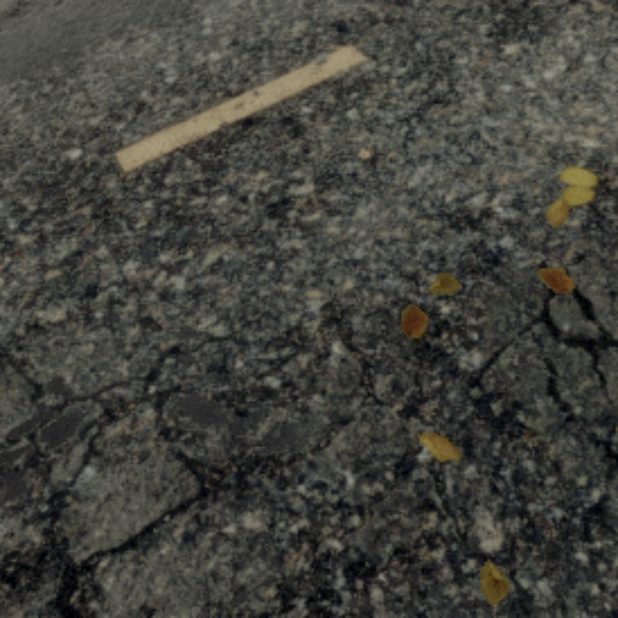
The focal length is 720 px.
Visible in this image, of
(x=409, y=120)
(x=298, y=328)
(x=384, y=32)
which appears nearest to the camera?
(x=298, y=328)

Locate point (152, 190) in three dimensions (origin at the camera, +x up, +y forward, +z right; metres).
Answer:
(0.62, 3.63, -0.81)

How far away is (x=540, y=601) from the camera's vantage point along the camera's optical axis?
256cm

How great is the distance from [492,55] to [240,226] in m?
1.74

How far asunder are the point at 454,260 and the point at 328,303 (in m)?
0.59

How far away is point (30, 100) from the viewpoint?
416 centimetres

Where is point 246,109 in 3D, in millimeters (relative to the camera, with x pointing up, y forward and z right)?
(1121, 3865, -347)

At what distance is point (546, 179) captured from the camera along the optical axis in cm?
338

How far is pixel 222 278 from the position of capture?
3.30 metres

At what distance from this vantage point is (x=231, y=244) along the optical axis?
3.39 meters

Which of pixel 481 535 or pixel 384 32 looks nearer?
pixel 481 535

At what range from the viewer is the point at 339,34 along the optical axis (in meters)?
4.12

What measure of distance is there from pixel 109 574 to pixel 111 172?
1.96 metres

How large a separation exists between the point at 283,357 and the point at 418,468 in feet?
2.24

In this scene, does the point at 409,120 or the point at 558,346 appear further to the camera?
the point at 409,120

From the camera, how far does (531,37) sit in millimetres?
3911

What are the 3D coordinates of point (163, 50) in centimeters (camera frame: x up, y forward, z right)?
(162, 426, -91)

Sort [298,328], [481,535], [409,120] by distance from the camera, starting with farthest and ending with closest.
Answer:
[409,120], [298,328], [481,535]

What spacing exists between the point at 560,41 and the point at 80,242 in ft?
9.16

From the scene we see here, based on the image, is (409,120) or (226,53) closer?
(409,120)

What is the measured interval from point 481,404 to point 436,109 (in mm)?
1620

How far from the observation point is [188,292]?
3277 millimetres

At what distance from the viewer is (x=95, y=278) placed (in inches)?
133
